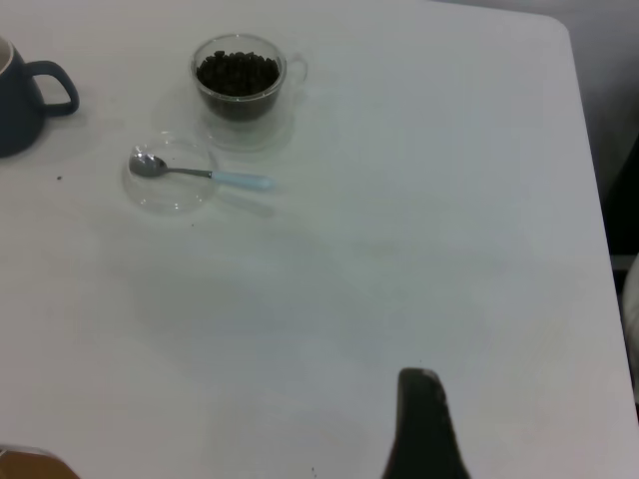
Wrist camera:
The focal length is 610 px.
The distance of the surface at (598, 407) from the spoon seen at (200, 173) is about 393 mm.
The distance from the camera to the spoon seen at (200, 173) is 573 mm.
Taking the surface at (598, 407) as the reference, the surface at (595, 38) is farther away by 301 mm.
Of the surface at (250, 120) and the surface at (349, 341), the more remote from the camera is the surface at (250, 120).
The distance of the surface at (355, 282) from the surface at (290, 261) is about 60 mm.
